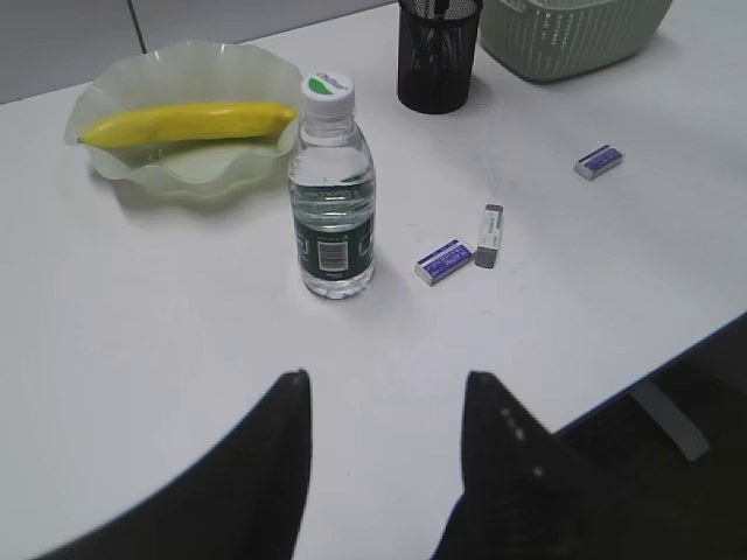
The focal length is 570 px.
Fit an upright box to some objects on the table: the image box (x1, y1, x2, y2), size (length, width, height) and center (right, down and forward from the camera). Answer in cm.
- clear plastic water bottle: [288, 72, 376, 299], [4.8, 3.9, 17.1], [-2.7, -4.7, 38.3] cm

